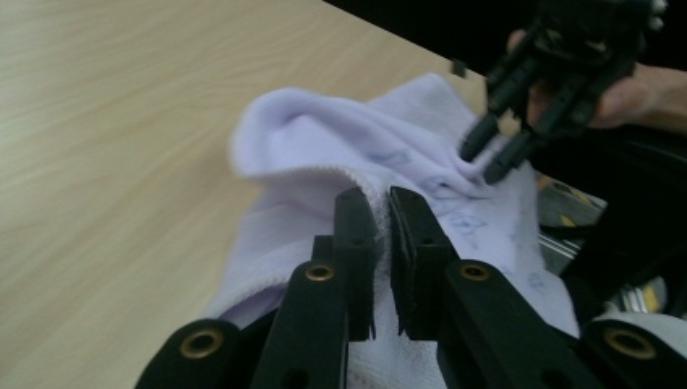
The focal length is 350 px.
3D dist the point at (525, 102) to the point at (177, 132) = 261 millimeters
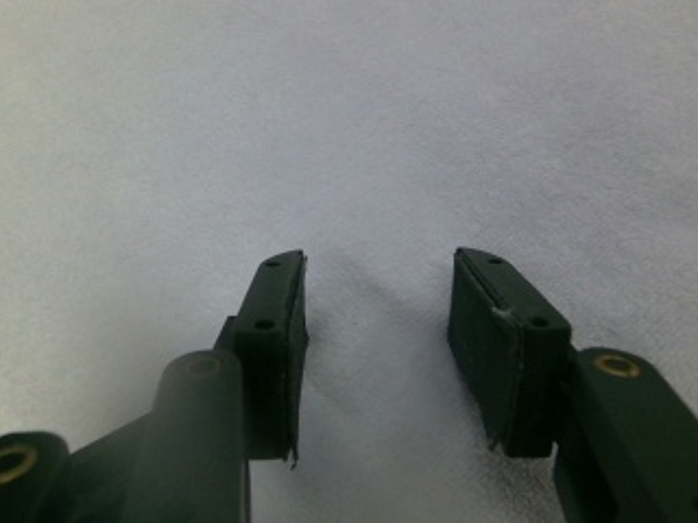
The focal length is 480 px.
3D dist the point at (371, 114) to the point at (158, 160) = 81 millimeters
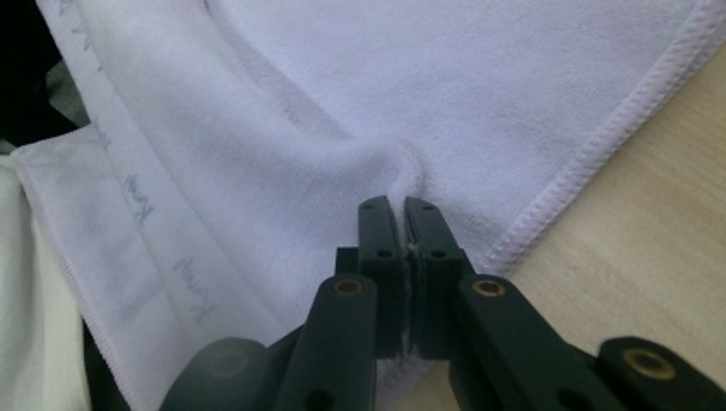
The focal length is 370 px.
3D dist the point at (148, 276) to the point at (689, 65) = 249 millimeters
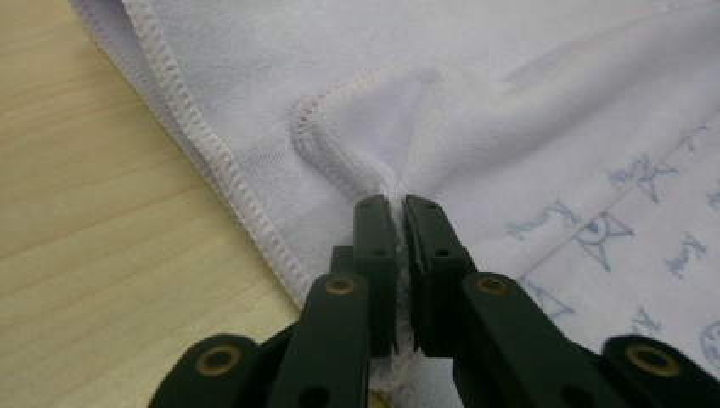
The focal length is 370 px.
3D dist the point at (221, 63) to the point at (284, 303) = 78 millimeters
